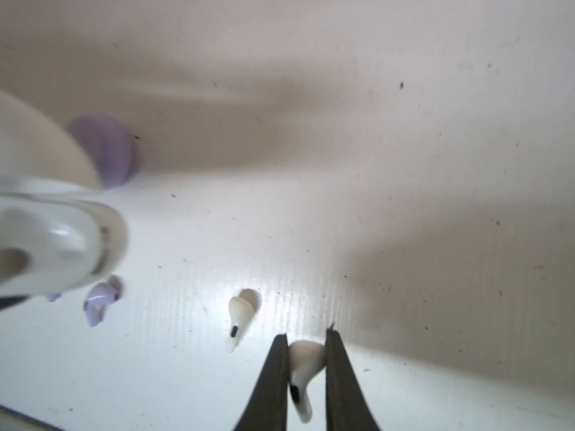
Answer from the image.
- how far is it the lilac case at column 105, row 156 to pixel column 543, row 87
Reply in plain English.
- From the lilac case at column 105, row 156 to pixel column 543, row 87 it is 9.6 inches.
- how far is it pixel column 477, row 124 to pixel column 304, row 67
Reply in plain English.
- From pixel column 477, row 124 to pixel column 304, row 67 it is 3.9 inches.
- how far is it pixel column 198, row 293 to pixel column 300, row 230
Reply in plain English.
- From pixel column 198, row 293 to pixel column 300, row 230 it is 3.1 inches.
- how far is it pixel column 233, row 360 to pixel column 119, row 375
Reply in plain English.
- From pixel column 233, row 360 to pixel column 119, row 375 it is 3.5 inches.
- Can you tell how far the lilac case at column 105, row 156 is from the camera? Reply in plain English.
- The lilac case at column 105, row 156 appears at a camera distance of 6.2 inches.
- Say the depth of pixel column 300, row 230. Reply in plain English.
- In camera coordinates, pixel column 300, row 230 has a depth of 5.6 inches.
- Of pixel column 543, row 87 and pixel column 233, row 360, which has the smaller depth? Reply in plain English.
- Between pixel column 233, row 360 and pixel column 543, row 87, the nearer to the camera turns out to be pixel column 543, row 87.
